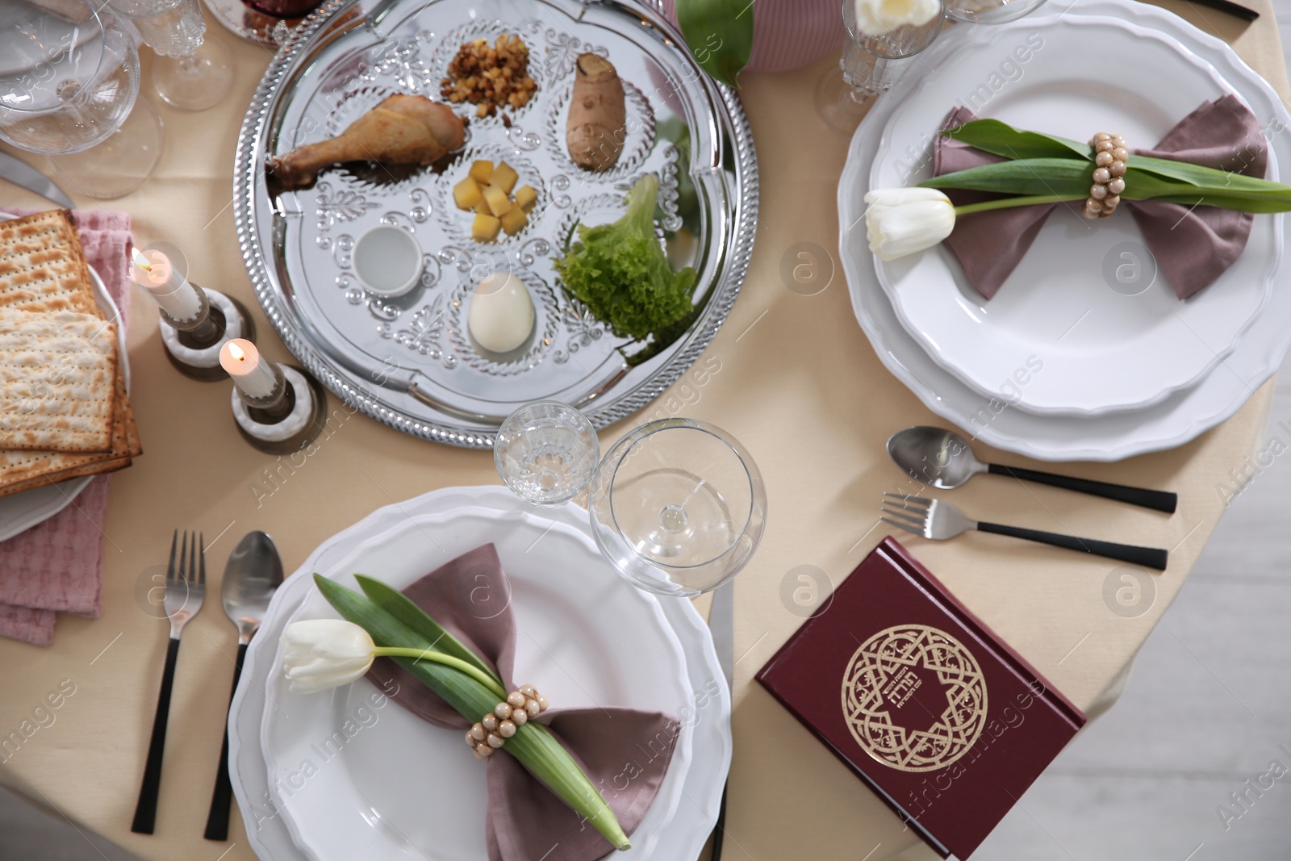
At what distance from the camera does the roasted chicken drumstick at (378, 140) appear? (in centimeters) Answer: 64.2 cm
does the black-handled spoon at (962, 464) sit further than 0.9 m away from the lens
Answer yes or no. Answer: no
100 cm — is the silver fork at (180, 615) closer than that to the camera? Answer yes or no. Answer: yes
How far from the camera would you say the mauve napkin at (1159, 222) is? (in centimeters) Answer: 61.3 cm
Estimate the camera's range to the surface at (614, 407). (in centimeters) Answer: 62.2 cm
